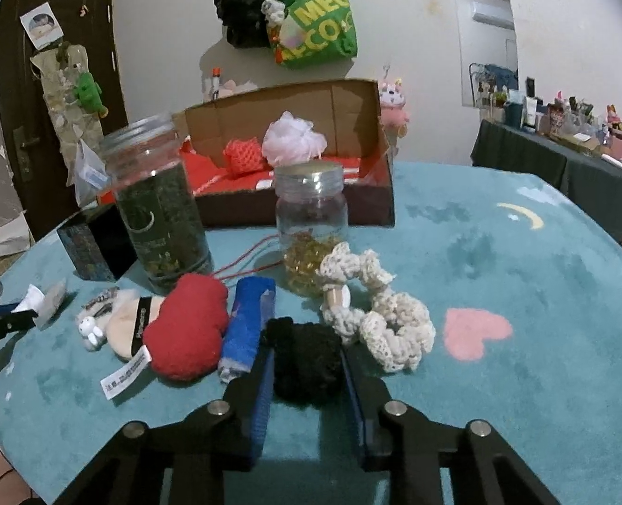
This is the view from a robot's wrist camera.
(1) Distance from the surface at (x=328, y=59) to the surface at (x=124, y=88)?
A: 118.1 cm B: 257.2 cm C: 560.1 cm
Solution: A
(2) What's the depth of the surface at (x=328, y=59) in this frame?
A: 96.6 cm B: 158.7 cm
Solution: A
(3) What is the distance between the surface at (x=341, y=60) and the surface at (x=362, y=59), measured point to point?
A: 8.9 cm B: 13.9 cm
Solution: A
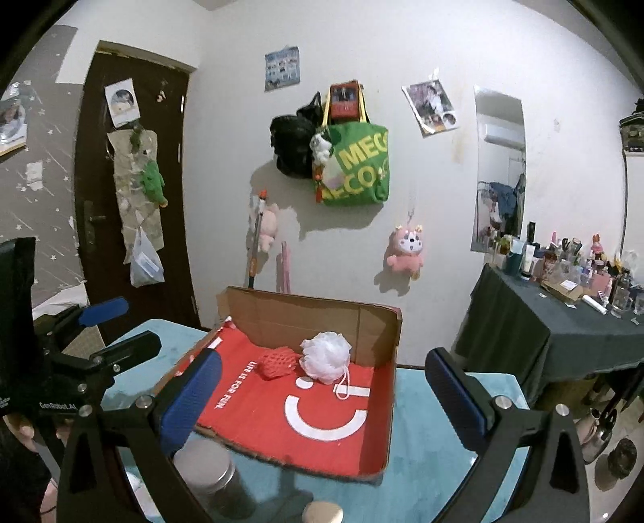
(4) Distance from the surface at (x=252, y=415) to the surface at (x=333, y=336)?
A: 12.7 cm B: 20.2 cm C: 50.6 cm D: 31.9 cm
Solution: B
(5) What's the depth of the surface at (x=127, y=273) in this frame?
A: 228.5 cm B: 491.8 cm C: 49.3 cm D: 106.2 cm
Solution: D
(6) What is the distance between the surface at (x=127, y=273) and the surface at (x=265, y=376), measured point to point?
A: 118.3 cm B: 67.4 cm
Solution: A
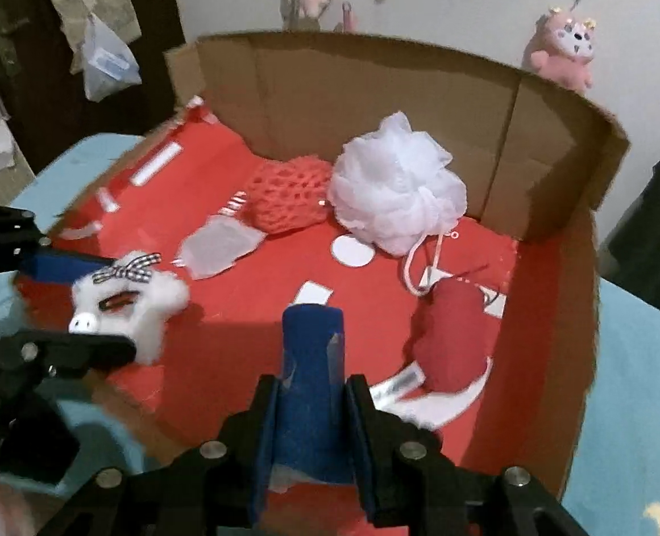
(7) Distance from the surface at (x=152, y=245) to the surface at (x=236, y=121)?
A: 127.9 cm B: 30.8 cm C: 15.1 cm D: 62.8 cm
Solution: C
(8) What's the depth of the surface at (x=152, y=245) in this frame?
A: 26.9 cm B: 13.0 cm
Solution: A
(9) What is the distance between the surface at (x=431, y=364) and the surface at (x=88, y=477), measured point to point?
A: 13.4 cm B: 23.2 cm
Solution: B
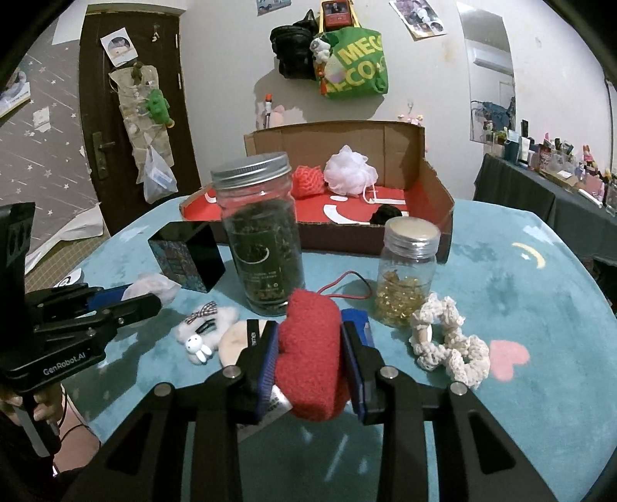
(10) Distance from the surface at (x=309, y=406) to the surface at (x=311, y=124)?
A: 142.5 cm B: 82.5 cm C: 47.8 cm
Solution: C
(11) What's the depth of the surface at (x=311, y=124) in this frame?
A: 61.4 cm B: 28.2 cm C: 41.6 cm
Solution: C
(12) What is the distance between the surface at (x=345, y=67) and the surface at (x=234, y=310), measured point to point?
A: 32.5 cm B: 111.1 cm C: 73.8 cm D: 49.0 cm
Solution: B
